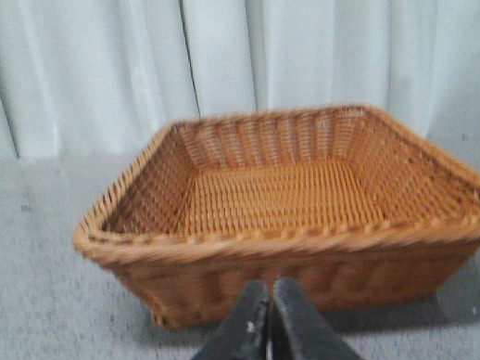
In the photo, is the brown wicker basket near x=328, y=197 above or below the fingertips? In the photo, the brown wicker basket near x=328, y=197 is above the fingertips.
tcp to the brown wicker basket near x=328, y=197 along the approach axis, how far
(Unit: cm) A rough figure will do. The brown wicker basket near x=328, y=197 lies ahead of the gripper tips, along the gripper axis, by 30 cm.
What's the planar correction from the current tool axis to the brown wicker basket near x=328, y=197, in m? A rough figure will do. In gripper coordinates, pointing the fingers straight at the brown wicker basket near x=328, y=197 calls for a shift of 0.06 m to the right and 0.07 m down.
